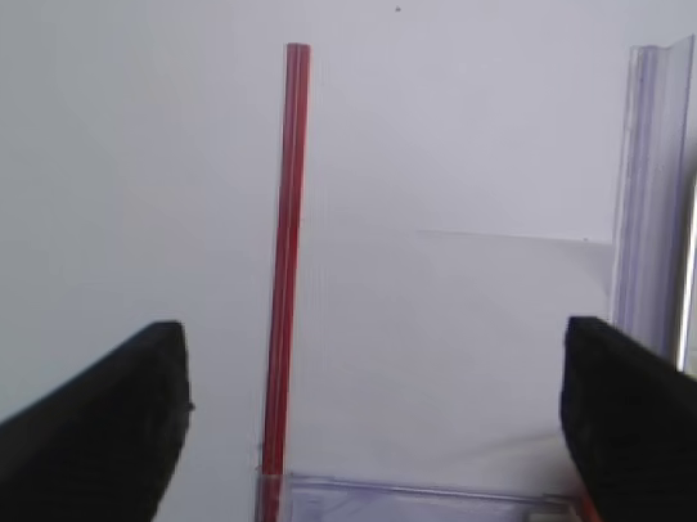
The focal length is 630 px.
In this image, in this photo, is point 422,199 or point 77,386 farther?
point 422,199

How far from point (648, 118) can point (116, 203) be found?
256 mm

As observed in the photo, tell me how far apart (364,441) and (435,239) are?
0.11 m

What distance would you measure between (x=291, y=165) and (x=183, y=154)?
0.171 ft

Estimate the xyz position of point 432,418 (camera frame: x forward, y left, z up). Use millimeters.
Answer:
(315, -42, -77)

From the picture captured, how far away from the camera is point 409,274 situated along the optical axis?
0.30 m

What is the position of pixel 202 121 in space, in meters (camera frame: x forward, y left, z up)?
(0.301, 0.070, 0.067)

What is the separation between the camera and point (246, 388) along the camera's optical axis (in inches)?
12.57

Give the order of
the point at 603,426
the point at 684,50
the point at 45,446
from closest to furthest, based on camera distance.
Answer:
1. the point at 45,446
2. the point at 603,426
3. the point at 684,50

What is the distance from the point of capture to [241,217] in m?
0.31

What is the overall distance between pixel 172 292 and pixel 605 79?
0.754 ft

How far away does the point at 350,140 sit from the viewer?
0.30m

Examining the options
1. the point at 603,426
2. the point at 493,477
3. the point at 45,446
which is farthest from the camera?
the point at 493,477

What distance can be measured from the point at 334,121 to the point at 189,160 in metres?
0.07

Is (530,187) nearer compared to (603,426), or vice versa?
(603,426)

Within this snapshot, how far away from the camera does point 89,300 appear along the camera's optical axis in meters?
0.32

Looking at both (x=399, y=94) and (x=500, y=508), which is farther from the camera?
(x=500, y=508)

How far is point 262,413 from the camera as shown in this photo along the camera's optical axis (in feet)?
1.05

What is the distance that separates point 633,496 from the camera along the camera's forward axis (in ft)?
0.31

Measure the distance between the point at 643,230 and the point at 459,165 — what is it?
92 millimetres

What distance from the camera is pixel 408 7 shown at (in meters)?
0.29

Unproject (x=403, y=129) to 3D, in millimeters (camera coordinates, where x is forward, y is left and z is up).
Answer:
(295, -26, 63)

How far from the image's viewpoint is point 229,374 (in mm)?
319
